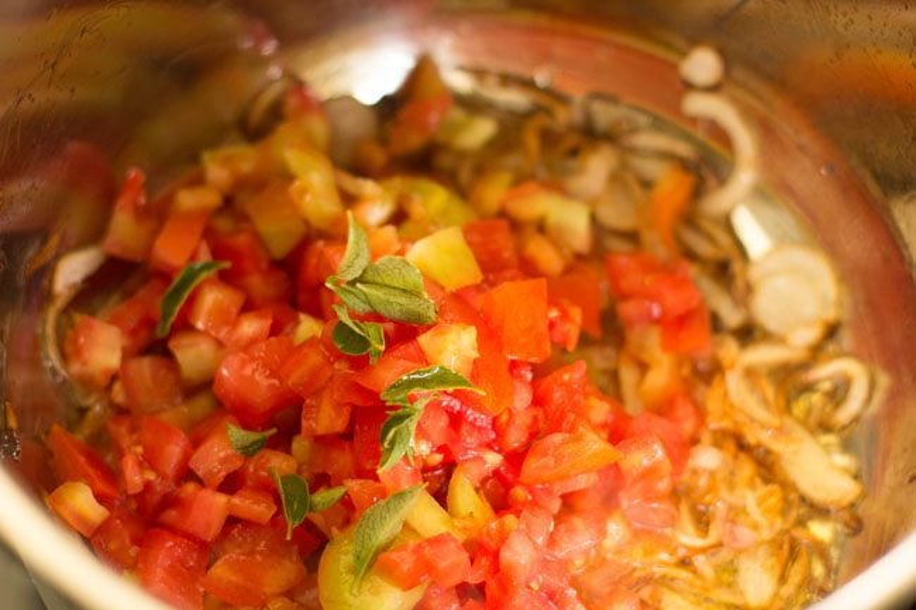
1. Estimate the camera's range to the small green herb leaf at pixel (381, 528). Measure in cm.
32 centimeters
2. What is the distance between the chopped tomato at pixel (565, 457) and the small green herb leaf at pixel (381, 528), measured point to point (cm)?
5 centimeters
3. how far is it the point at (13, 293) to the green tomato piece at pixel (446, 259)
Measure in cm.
10 centimeters
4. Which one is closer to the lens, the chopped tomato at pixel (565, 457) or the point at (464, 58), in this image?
the chopped tomato at pixel (565, 457)
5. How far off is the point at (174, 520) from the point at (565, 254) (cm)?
12 centimeters
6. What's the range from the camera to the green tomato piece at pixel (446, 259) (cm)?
37 centimeters
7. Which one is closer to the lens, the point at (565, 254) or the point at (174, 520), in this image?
the point at (174, 520)
